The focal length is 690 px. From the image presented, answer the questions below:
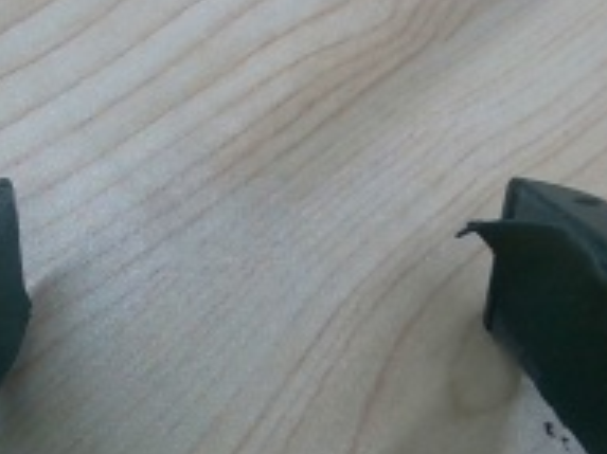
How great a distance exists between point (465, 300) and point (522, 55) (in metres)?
0.052

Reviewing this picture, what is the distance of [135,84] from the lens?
123 mm

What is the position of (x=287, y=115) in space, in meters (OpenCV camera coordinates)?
(-0.003, -0.020, 0.125)

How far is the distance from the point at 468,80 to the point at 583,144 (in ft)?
0.075

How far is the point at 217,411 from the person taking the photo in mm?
101

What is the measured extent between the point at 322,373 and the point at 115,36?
73 millimetres

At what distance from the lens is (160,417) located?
0.325 feet

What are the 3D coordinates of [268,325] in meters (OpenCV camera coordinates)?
(-0.006, 0.015, 0.107)

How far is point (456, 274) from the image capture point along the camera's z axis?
0.115 m

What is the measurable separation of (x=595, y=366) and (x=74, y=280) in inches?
2.89

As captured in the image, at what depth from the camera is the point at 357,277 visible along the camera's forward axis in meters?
0.113

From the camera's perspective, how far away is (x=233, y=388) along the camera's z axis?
0.102 meters

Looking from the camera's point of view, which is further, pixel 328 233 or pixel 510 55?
pixel 510 55

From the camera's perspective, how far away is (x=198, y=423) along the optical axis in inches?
3.92

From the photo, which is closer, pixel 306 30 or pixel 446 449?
pixel 446 449

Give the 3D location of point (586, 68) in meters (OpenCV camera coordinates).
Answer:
(0.052, -0.030, 0.137)

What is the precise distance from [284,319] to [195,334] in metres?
0.014

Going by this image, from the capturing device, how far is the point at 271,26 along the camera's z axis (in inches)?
5.23

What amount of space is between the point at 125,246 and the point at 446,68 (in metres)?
0.068

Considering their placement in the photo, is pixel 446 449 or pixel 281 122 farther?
pixel 281 122

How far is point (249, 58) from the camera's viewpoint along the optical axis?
0.423 ft
